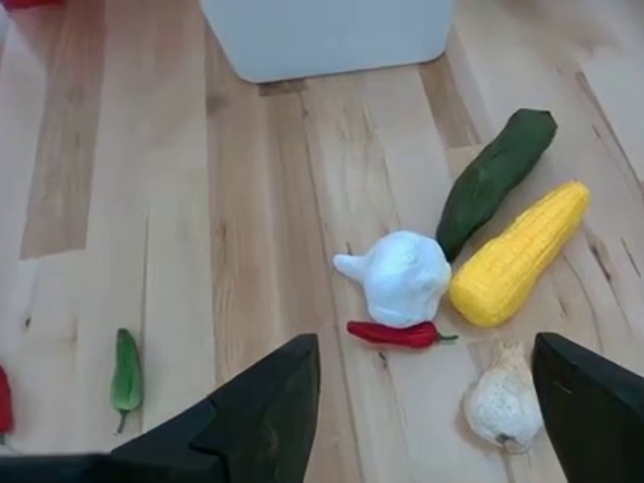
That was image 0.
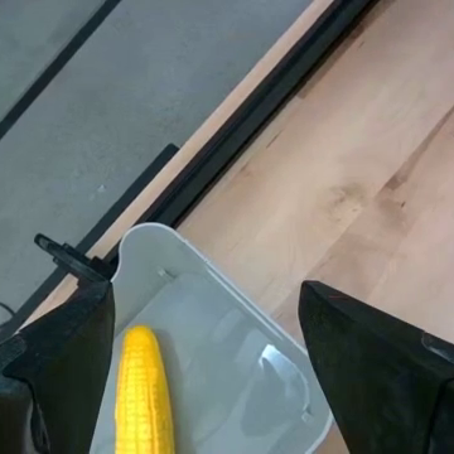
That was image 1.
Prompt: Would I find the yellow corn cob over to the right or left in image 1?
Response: Left

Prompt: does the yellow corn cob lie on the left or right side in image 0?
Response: Right

